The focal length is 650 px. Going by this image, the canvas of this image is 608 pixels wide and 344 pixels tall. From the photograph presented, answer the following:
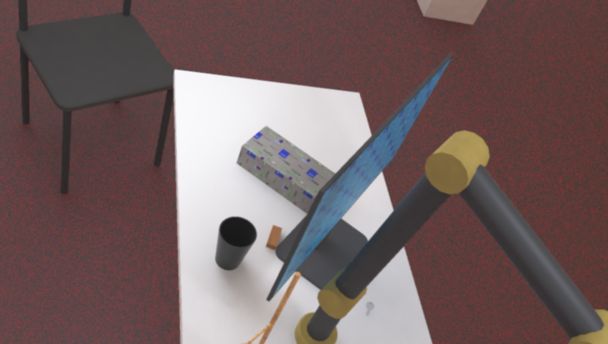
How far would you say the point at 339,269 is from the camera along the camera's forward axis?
5.166ft

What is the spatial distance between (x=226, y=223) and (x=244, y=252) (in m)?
0.080

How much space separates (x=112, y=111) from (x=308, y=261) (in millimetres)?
1505

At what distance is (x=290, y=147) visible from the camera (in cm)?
171.4

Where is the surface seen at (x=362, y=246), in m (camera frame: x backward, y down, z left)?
(-1.645, 0.189, -0.149)

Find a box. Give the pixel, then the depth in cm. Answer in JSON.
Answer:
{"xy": [284, 168], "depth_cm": 165.8}

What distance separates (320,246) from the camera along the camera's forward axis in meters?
1.606

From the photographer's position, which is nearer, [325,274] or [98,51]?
[325,274]

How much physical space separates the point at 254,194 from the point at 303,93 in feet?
1.504

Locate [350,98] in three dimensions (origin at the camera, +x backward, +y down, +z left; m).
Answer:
(-2.039, -0.232, -0.148)

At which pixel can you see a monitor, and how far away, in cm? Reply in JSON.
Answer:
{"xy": [344, 197], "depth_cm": 134.8}

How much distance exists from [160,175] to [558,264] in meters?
1.892

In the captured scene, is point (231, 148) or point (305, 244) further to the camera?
point (231, 148)

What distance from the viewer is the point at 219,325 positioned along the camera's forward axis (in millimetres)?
1396

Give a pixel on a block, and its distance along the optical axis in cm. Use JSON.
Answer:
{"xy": [274, 237], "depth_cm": 157.3}

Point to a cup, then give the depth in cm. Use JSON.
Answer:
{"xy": [235, 236], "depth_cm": 150.0}

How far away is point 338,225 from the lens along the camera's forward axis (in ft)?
5.467

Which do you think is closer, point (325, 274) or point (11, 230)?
point (325, 274)

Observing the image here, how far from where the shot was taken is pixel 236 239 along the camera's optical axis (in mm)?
1504

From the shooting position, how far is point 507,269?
280.3 centimetres

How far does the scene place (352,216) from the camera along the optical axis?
171.6 cm
